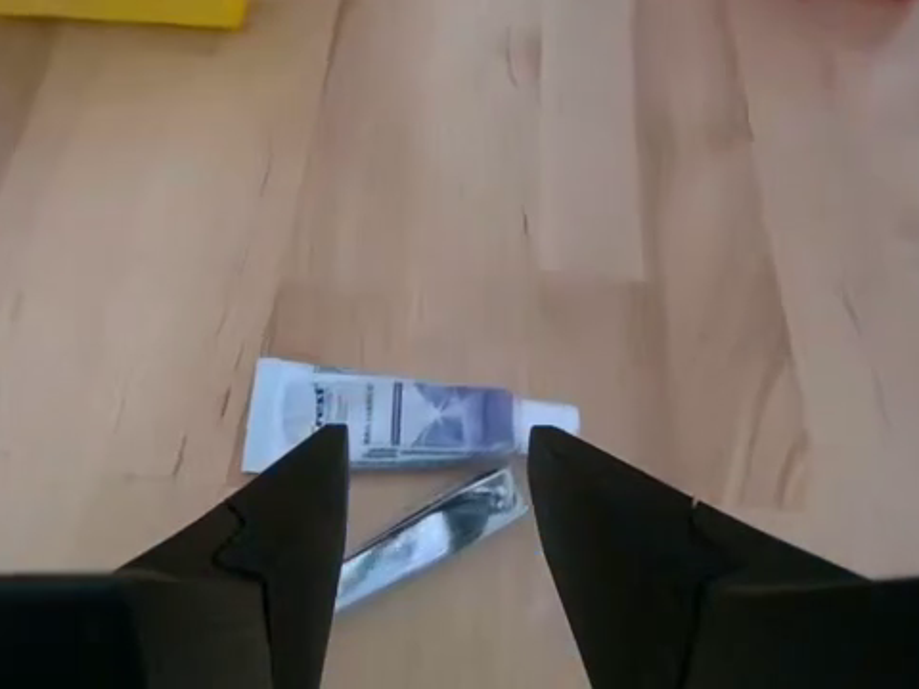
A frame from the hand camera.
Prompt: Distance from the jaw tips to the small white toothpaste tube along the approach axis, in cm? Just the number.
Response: 7.0

